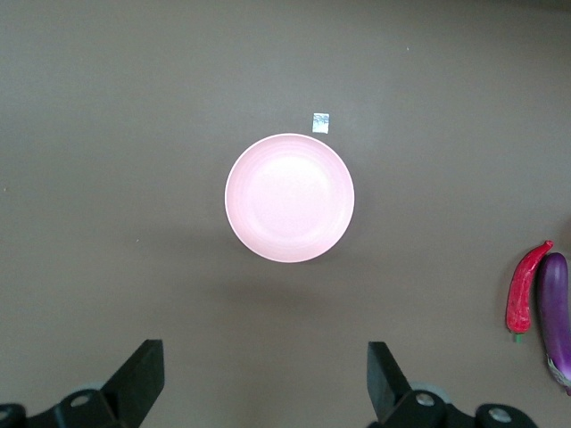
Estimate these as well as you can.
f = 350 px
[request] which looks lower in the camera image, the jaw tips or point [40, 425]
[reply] Point [40, 425] is lower in the camera image.
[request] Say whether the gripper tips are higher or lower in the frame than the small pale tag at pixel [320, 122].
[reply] In the frame, the gripper tips appear lower than the small pale tag at pixel [320, 122].
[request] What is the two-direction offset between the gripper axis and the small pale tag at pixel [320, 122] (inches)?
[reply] To center the small pale tag at pixel [320, 122] on the tool axis, the gripper moves 2.4 in right and 7.0 in up.
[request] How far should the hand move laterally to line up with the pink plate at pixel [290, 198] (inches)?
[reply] The left/right displacement of the pink plate at pixel [290, 198] relative to the tool tip is 0.5 in right.
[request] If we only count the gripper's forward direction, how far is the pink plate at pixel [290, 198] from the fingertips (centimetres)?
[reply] The approach-axis offset between the TCP and the pink plate at pixel [290, 198] is 39.0 cm.
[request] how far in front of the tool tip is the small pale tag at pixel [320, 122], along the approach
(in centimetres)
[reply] Along where the gripper points, the separation between its tips and the small pale tag at pixel [320, 122] is 39.1 cm.
